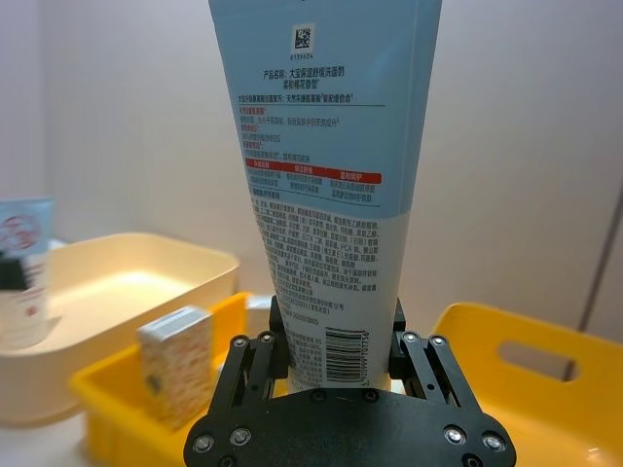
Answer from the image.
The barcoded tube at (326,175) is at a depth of 115mm.
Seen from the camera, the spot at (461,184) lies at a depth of 443mm.
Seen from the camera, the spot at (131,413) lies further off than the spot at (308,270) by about 148mm.
